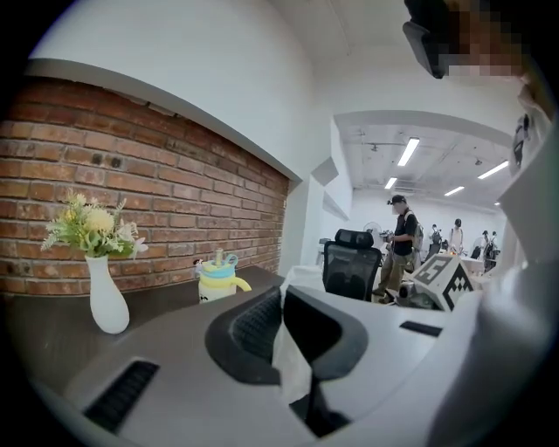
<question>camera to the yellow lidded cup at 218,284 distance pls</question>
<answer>~33.8 centimeters</answer>
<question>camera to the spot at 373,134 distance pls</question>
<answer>~218.8 centimeters</answer>
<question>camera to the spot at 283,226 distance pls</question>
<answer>~114.0 centimeters</answer>
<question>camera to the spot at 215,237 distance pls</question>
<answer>~61.0 centimeters</answer>
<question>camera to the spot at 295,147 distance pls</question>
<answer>~89.4 centimeters</answer>
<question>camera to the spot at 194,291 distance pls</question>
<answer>~44.4 centimeters</answer>
